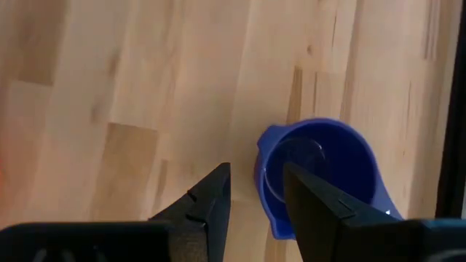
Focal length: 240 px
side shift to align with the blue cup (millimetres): 50 right
